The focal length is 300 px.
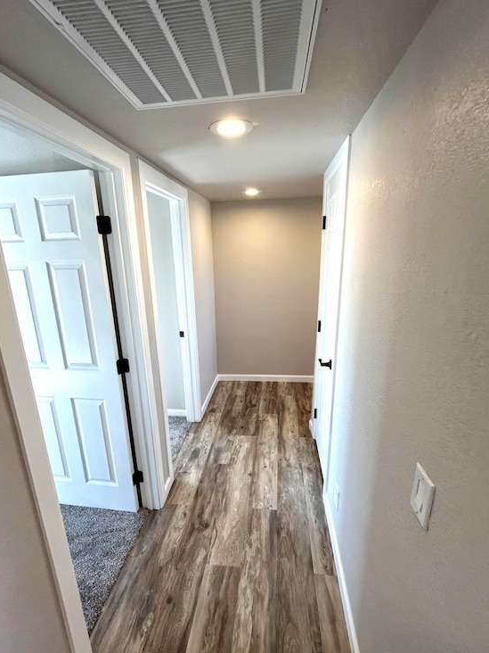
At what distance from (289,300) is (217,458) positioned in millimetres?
1989

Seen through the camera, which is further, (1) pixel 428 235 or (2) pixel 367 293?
(2) pixel 367 293

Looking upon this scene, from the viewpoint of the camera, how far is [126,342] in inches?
67.6

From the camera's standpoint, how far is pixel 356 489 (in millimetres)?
1304

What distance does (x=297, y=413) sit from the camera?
317 cm

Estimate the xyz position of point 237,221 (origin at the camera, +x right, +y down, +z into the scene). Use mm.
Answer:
(-91, -1183, 3517)

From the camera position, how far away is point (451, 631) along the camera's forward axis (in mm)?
601

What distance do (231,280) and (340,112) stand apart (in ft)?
8.20

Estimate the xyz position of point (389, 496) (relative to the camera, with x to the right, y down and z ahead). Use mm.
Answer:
(448, 529, 945)

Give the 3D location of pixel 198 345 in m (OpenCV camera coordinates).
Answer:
(-0.46, 0.19, 2.96)

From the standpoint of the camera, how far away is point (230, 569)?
159 cm

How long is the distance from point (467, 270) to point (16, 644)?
5.08ft

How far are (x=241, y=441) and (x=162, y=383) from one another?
1096 millimetres

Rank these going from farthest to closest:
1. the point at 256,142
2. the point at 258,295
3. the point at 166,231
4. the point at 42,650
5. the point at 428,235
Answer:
the point at 258,295
the point at 166,231
the point at 256,142
the point at 42,650
the point at 428,235

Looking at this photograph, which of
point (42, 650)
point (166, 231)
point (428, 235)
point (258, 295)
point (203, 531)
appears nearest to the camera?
point (428, 235)

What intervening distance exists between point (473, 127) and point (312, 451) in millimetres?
2446

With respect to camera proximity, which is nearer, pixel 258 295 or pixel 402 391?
pixel 402 391

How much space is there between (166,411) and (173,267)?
4.52 feet

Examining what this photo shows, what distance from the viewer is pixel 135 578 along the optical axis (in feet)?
5.06

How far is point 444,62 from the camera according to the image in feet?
2.27

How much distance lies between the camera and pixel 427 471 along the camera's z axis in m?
0.71

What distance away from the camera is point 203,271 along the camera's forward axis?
3185 mm

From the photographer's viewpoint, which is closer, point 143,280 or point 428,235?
point 428,235
